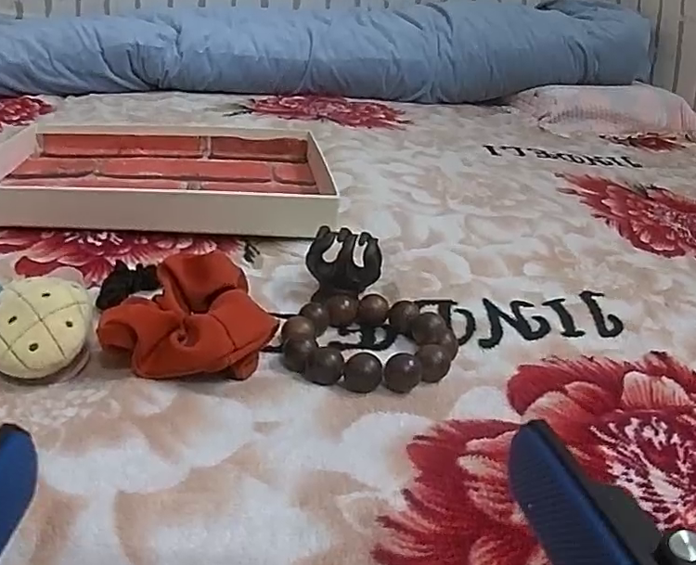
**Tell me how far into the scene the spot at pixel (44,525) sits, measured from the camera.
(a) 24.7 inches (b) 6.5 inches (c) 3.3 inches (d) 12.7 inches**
b

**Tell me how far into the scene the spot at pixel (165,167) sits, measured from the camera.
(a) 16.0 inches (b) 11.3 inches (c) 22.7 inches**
c

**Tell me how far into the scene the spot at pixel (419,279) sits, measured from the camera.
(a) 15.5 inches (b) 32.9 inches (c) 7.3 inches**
a

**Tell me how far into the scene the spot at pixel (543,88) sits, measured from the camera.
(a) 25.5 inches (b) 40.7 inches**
b

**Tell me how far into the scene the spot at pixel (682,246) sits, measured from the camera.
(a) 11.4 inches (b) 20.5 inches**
b

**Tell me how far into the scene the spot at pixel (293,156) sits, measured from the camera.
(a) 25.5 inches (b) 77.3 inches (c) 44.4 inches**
a

